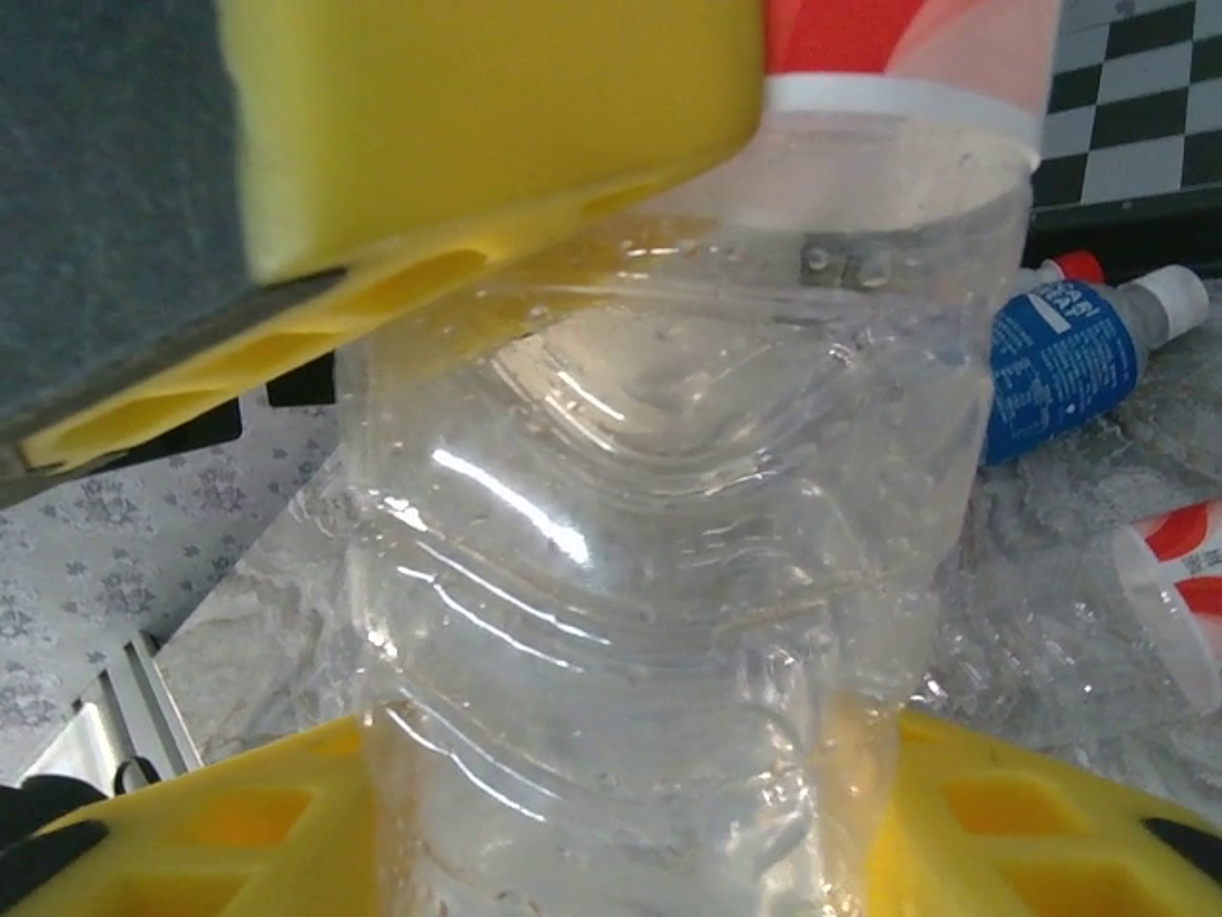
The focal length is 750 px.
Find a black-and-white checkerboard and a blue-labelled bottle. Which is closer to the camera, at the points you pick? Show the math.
Black-and-white checkerboard: at (1135, 106), depth ≈ 38.8 cm
Blue-labelled bottle: at (1075, 342), depth ≈ 30.9 cm
Compare the depths: 30.9 < 38.8
Closer to the camera: blue-labelled bottle
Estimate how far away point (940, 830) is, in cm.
6.2
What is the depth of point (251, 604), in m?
0.60
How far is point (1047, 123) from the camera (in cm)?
41.3
